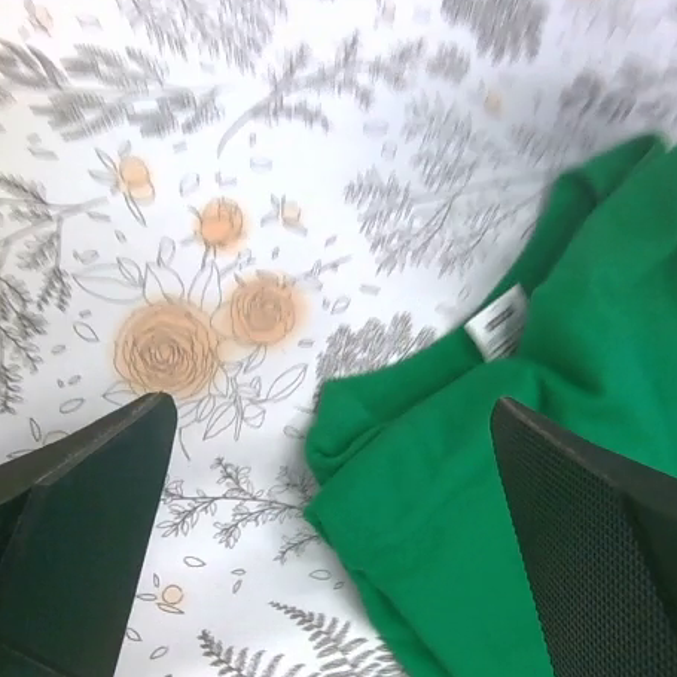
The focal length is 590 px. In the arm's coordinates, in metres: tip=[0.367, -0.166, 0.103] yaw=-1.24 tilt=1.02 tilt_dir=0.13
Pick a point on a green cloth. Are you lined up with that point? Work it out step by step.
Green cloth: at (661, 348)
Going straight down, the gripper lands at: (259, 407)
Gap right in the picture ≈ 0.182 m
Gap up in the picture ≈ 0.028 m
Picture right, in the arm's axes = (cos(yaw), sin(yaw)) = (cos(-1.24), sin(-1.24)) = (0.325, -0.946)
Picture up, in the arm's axes = (-sin(yaw), cos(yaw)) = (0.946, 0.325)
Move = gap right · picture right + gap up · picture up = 0.182 · (0.325, -0.946) + 0.028 · (0.946, 0.325) = (0.086, -0.163) m
New position = tip + move = (0.367, -0.166) + (0.086, -0.163) = (0.453, -0.329) m
Distance to move = √(0.086² + (-0.163)²) = 0.184 m
Lined up (within 0.02 m)? 0.184 ≥ 0.02, so no
